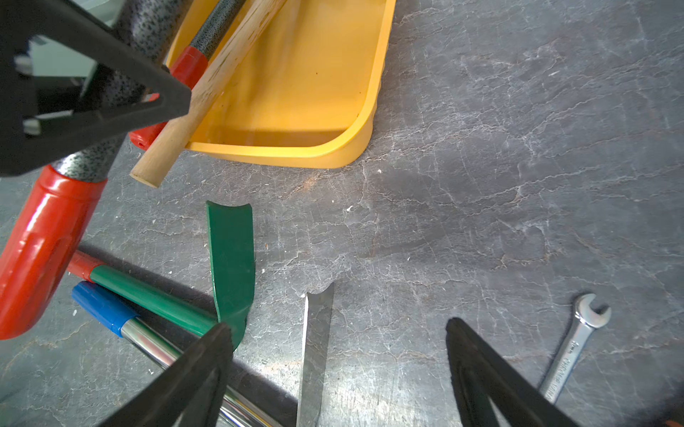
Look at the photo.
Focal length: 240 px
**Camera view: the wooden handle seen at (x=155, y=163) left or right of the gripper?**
Left.

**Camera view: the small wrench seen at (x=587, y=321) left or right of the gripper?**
Right.

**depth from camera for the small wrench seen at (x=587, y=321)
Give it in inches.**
6.8 in.

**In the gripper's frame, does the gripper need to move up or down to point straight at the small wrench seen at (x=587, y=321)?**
Down.

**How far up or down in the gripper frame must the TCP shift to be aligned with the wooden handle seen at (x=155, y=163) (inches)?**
1.0 in up.

